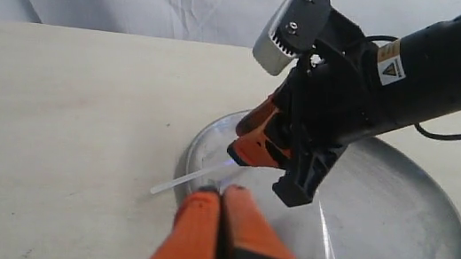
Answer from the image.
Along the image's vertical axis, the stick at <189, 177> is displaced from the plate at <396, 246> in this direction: up.
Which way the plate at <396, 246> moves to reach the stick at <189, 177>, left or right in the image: left.
